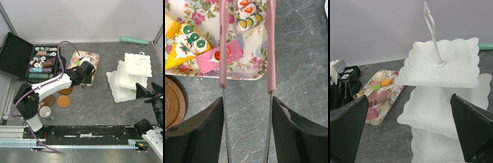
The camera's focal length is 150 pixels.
Q: fingertips—the floral tray at (245, 73) distance in mm? Roughly is fine. Return JSON.
A: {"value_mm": 103}
Q: fingertips—the pink slice at (233, 54) distance in mm? Roughly is fine. Return JSON.
A: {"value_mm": 87}
Q: fingertips—the heart-topped pastry at (247, 15) distance in mm? Roughly is fine. Return JSON.
A: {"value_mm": 120}
